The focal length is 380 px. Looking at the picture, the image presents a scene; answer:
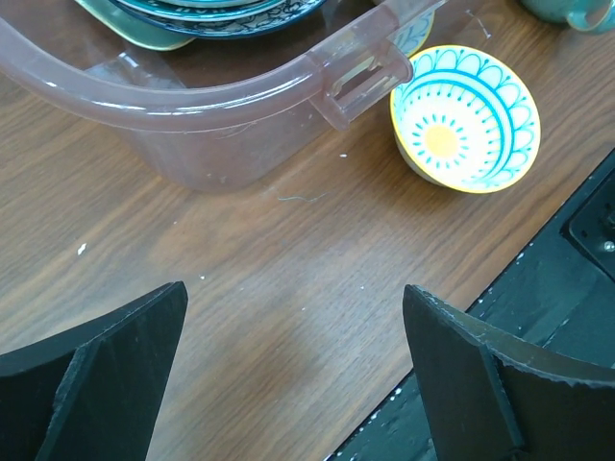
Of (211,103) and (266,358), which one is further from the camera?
(266,358)

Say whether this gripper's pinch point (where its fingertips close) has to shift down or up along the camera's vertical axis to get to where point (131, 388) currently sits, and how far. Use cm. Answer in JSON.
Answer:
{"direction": "down", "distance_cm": 1.9}

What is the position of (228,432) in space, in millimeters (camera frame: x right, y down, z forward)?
(-58, 136, 254)

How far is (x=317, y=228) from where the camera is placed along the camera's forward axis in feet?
0.979

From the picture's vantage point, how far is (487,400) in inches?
3.12

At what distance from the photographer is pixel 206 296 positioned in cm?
27.4

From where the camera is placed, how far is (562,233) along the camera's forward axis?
1.071 feet

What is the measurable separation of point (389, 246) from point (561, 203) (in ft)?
0.568

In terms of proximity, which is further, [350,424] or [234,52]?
[234,52]

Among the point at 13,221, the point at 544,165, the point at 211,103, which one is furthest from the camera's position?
the point at 544,165

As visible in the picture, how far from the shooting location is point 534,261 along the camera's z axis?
318 mm

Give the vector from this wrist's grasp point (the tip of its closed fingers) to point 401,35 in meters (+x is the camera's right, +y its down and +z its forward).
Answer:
(0.048, -0.116, 0.023)

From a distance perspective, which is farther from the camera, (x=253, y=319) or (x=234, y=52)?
(x=234, y=52)

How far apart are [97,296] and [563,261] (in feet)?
1.227

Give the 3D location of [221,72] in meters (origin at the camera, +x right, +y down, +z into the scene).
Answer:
(-0.078, -0.137, 0.317)

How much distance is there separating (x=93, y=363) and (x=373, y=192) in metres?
0.257

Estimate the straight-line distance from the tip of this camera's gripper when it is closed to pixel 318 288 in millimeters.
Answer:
141

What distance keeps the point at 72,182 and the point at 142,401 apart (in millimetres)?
230

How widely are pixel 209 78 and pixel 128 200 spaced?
12.2 cm

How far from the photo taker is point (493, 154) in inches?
12.24

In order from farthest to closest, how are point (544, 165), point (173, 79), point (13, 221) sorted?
1. point (544, 165)
2. point (173, 79)
3. point (13, 221)

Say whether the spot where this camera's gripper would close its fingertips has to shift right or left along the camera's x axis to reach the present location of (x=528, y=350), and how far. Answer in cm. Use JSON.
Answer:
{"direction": "right", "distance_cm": 5.8}

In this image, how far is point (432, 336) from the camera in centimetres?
11.4

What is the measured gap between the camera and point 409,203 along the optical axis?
1.035 feet

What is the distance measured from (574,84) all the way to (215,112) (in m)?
0.397

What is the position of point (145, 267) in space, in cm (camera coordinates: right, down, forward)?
(-12.3, 2.5, 27.2)

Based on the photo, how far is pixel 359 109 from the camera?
0.164 metres
